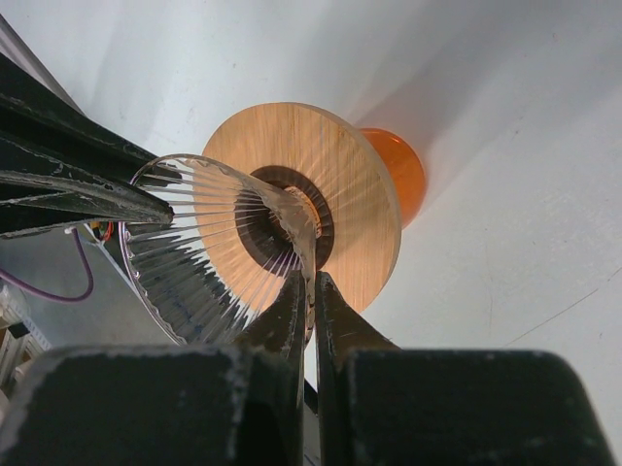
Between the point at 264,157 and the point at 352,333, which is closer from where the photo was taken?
the point at 352,333

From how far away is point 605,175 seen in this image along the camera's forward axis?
0.24 m

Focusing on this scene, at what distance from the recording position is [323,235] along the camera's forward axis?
0.610 feet

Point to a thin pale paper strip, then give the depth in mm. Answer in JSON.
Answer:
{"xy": [294, 216], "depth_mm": 158}

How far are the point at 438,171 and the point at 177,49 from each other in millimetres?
277

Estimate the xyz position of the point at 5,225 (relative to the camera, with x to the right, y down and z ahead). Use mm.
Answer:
(-119, -4, 144)

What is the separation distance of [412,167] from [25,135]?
229mm

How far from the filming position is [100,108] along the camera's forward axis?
0.45 m

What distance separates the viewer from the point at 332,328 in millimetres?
88

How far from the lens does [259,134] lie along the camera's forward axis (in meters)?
0.18

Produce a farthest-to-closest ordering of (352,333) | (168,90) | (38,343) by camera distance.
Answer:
(38,343), (168,90), (352,333)

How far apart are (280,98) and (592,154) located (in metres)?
0.24

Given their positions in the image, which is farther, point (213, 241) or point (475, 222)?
point (475, 222)

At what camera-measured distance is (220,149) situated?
20.0cm

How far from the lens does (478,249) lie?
0.954 feet

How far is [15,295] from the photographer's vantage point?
0.73m

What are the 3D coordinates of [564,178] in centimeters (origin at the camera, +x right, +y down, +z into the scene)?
(16.5, -3.8, 25.0)

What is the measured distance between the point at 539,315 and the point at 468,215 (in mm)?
92
